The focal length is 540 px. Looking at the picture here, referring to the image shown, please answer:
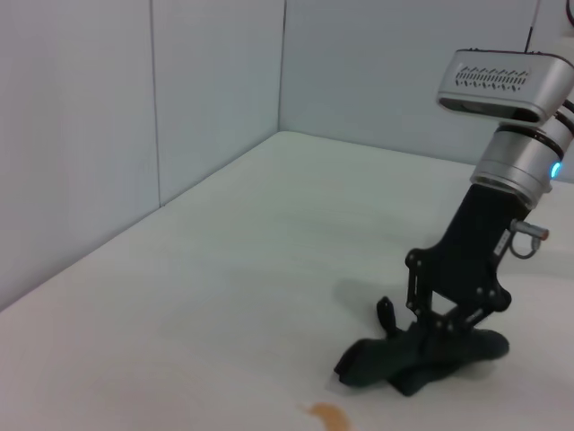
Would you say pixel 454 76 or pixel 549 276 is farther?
pixel 549 276

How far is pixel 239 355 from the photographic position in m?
0.481

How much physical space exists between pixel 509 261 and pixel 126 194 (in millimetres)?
465

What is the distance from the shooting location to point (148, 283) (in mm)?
569

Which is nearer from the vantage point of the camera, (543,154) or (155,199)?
(543,154)

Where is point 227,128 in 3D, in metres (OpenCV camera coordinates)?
(-0.083, -0.138, 0.847)

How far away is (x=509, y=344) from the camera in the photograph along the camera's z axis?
520mm

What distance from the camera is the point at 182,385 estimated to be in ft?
1.458

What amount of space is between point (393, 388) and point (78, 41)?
0.425 metres

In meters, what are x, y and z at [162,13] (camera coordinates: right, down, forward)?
(-0.135, -0.233, 0.627)

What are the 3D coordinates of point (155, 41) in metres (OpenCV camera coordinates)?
(-0.143, -0.201, 0.628)

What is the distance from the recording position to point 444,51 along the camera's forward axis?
2.886ft

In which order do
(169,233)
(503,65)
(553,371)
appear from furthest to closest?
1. (169,233)
2. (553,371)
3. (503,65)

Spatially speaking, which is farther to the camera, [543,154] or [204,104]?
[204,104]

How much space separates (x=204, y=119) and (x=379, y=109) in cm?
34.2

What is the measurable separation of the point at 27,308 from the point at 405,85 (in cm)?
68.0

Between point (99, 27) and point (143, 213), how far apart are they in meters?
0.237

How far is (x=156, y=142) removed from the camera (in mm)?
680

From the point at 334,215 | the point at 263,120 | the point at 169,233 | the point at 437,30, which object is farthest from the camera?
the point at 263,120

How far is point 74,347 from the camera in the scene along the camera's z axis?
477 millimetres

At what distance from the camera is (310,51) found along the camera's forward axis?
3.144 feet

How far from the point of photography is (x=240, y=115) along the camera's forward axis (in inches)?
34.75

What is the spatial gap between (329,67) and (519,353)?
2.001 ft
